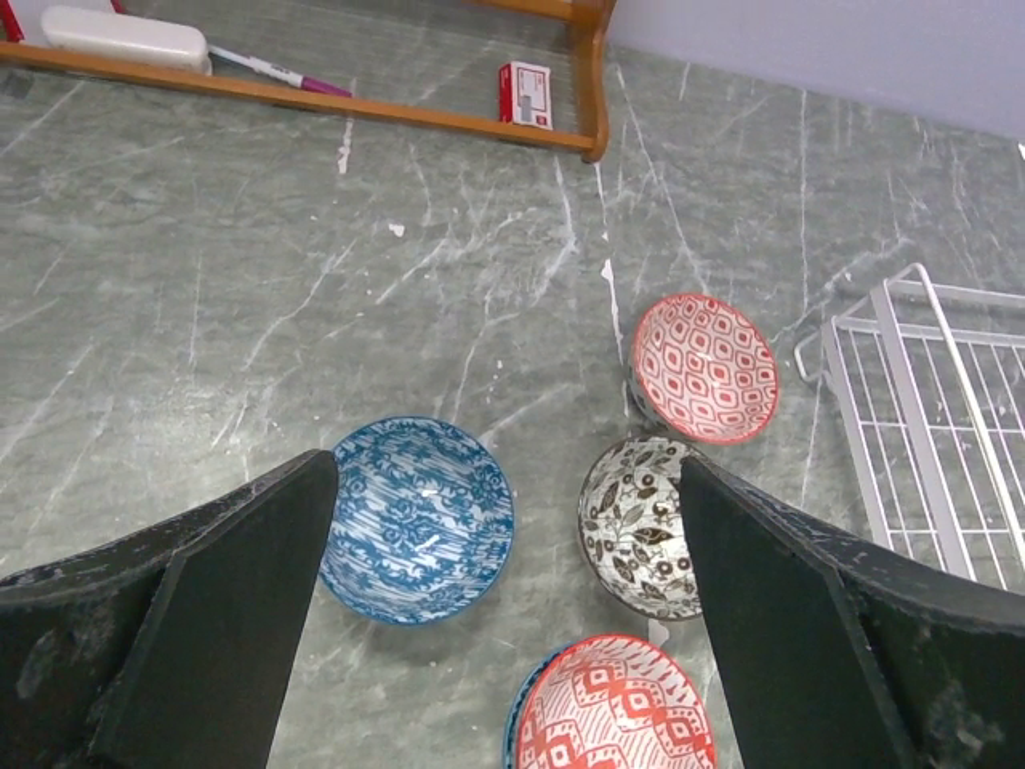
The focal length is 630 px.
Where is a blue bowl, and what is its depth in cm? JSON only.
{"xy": [422, 529], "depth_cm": 40.0}
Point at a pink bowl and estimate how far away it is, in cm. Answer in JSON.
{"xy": [702, 372], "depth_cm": 47.1}
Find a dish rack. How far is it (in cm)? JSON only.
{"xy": [923, 361], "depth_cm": 59.6}
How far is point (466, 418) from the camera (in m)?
0.447
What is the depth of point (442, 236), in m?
0.501
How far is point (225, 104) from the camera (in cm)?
49.2
